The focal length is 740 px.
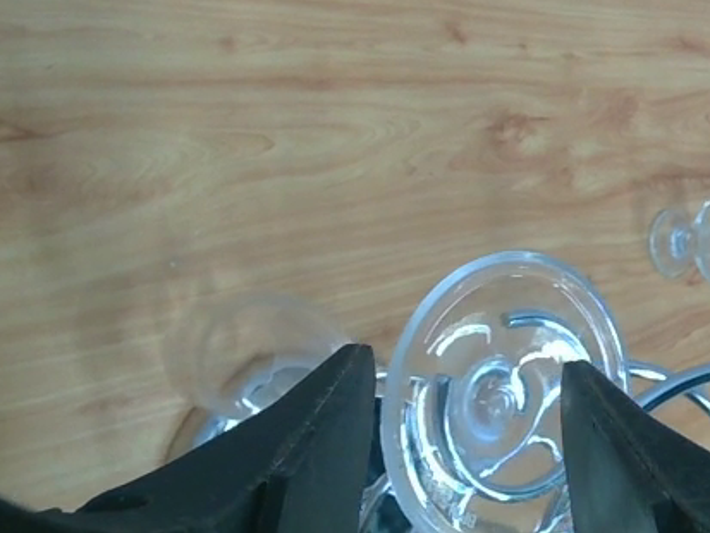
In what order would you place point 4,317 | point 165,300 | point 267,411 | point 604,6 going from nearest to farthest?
point 267,411 → point 4,317 → point 165,300 → point 604,6

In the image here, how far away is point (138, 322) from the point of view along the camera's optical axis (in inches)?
14.19

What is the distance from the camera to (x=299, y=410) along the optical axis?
10.8cm

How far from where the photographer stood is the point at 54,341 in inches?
13.49

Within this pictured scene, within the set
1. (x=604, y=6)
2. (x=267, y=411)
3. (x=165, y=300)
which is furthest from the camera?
(x=604, y=6)

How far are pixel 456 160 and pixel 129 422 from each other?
0.24 meters

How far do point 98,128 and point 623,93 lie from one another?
0.37 m

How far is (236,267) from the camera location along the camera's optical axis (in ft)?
1.26

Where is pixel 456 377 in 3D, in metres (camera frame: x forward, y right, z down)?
(0.156, 0.022, 0.024)

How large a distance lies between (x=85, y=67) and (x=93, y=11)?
26 mm

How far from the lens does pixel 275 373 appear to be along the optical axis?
388 mm

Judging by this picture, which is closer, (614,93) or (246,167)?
(246,167)

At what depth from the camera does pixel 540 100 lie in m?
0.49

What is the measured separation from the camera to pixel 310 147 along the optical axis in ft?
1.33

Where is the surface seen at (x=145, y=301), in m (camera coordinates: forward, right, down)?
(0.362, -0.095, 0.016)

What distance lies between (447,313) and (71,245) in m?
0.24

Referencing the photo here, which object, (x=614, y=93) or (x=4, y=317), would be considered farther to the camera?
(x=614, y=93)

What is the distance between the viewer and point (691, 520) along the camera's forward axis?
6.3 cm

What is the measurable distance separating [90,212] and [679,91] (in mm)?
456

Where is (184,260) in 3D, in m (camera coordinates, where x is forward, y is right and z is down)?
(0.372, -0.080, -0.003)

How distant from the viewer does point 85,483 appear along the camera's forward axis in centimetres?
34.8

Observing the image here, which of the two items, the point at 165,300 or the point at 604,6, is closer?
the point at 165,300

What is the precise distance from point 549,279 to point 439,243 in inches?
11.19
